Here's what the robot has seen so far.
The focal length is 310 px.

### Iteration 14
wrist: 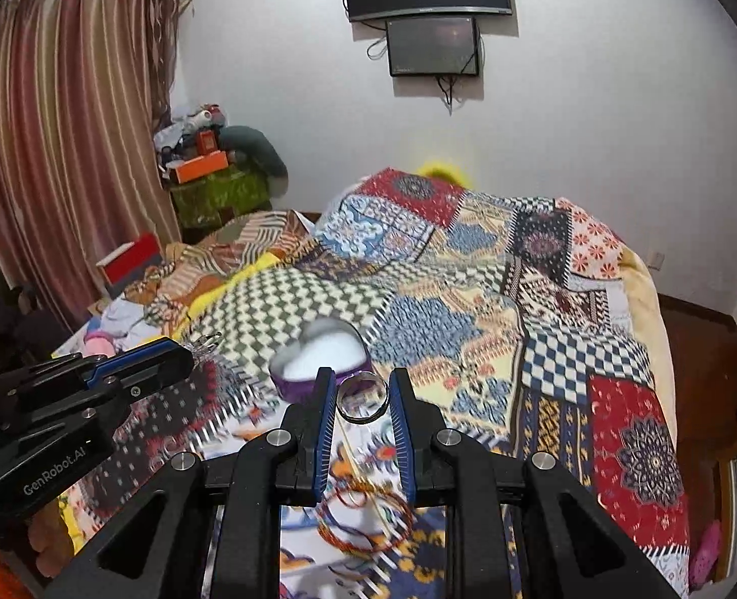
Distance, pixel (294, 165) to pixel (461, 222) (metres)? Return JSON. {"value_m": 1.28}
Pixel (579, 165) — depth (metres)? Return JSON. {"value_m": 1.07}
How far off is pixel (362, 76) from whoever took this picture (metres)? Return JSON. {"value_m": 1.22}
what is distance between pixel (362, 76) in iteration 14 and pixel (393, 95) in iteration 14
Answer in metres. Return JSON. {"value_m": 0.18}
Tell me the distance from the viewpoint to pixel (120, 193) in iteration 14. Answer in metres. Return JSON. {"value_m": 1.30}

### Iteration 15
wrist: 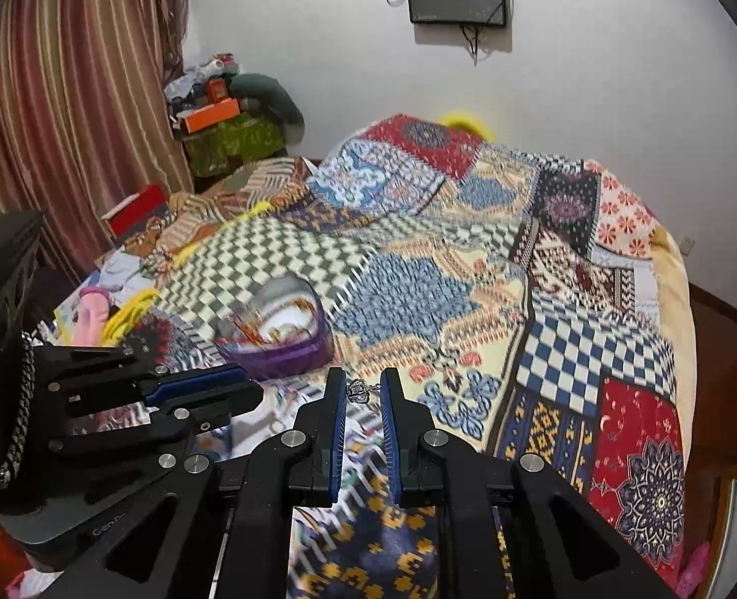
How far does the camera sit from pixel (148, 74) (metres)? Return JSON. {"value_m": 1.10}
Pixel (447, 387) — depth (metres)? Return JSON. {"value_m": 0.21}
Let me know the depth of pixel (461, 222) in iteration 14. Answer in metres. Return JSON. {"value_m": 0.70}
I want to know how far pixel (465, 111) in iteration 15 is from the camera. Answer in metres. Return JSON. {"value_m": 1.14}
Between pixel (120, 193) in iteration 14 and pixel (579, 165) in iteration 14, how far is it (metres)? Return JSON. {"value_m": 2.37}
